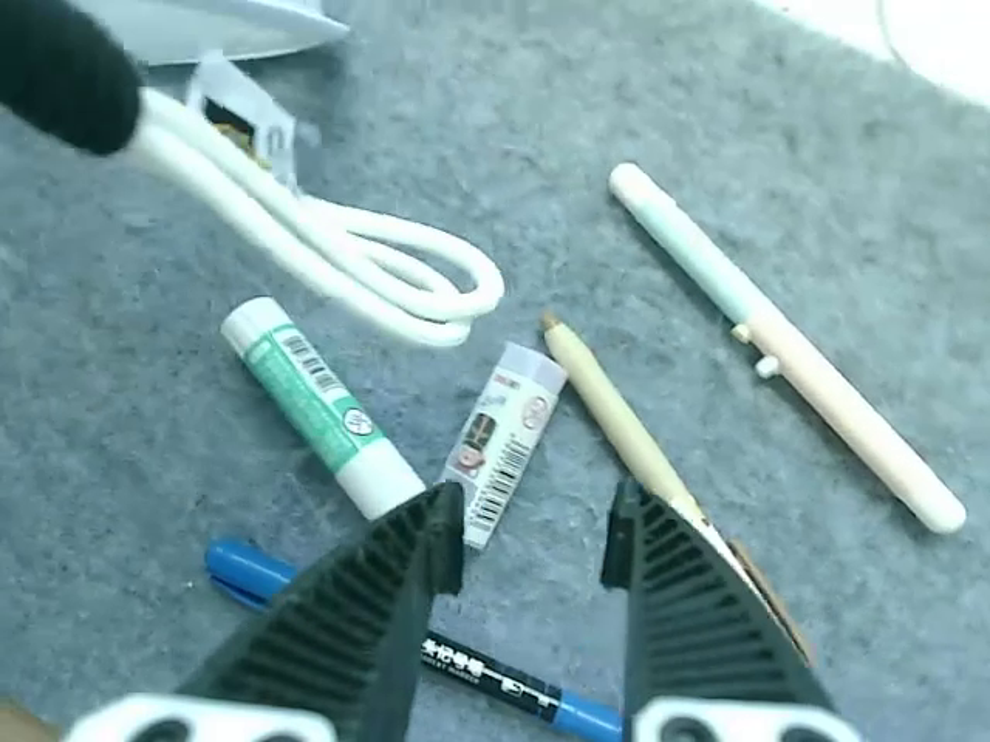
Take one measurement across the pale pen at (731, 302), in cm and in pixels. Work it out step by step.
Actual size ~ 14.4 cm
Opposite edges: (610, 176), (952, 531)
Size in the image = sqrt((952 - 610)**2 + (531 - 176)**2) = 493 px
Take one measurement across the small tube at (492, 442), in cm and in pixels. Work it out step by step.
Actual size ~ 2.2 cm
Opposite edges: (462, 428), (529, 461)
Size in the image = sqrt((529 - 462)**2 + (461 - 428)**2) = 75 px
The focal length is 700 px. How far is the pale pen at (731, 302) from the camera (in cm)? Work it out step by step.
Distance = focal length * actual size / size in the image = 700 * 14.4 / 493 = 20.4 cm
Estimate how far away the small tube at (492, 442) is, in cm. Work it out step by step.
Distance = focal length * actual size / size in the image = 700 * 2.2 / 75 = 20.5 cm
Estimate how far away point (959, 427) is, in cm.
20.7
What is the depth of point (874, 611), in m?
0.201
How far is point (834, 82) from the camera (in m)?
0.228
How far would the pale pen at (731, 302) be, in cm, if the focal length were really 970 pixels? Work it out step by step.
Distance = focal length * actual size / size in the image = 970 * 14.4 / 493 = 28.3 cm
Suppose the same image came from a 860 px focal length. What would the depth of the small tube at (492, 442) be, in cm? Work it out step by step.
Distance = focal length * actual size / size in the image = 860 * 2.2 / 75 = 25.2 cm
